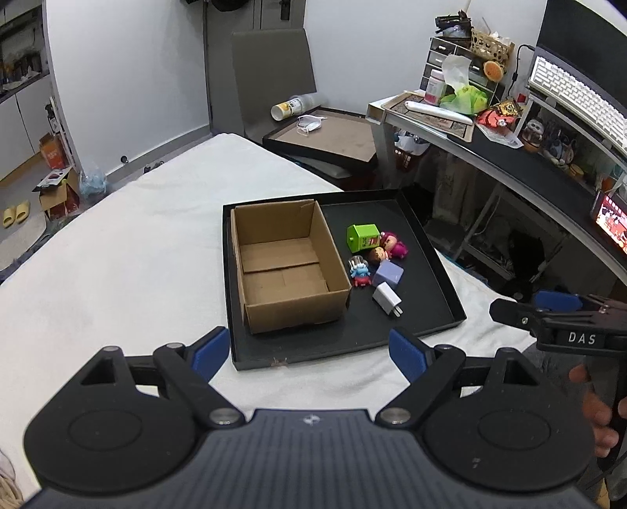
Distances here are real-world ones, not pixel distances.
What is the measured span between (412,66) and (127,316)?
106.7cm

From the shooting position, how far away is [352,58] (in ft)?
2.960

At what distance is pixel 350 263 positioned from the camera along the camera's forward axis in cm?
52.6

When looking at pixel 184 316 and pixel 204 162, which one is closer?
pixel 184 316

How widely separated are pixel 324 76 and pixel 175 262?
964 millimetres

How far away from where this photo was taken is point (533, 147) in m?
0.527

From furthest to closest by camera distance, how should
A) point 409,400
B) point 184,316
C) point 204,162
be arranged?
point 204,162 → point 184,316 → point 409,400

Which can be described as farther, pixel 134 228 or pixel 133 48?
pixel 133 48

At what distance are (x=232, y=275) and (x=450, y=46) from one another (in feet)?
2.601

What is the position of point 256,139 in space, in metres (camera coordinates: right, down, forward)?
(-0.184, -0.417, 0.923)

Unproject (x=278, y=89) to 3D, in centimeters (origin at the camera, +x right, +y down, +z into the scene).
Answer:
(-12.1, -63.6, 94.0)

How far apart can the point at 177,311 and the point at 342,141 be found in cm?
72.2

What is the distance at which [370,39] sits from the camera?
2.643 feet

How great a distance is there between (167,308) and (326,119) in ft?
2.972

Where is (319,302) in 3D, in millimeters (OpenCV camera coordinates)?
(12, 55, 393)

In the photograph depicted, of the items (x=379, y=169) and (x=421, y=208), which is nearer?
(x=379, y=169)

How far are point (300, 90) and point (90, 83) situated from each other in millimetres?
1074

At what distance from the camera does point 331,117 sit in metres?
1.038

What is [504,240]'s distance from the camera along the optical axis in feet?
2.703

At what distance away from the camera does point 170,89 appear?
1.326 meters

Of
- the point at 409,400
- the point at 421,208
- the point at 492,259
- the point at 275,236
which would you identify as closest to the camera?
the point at 409,400

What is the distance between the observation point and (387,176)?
0.821 m

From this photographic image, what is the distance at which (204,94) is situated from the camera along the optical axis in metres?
1.527
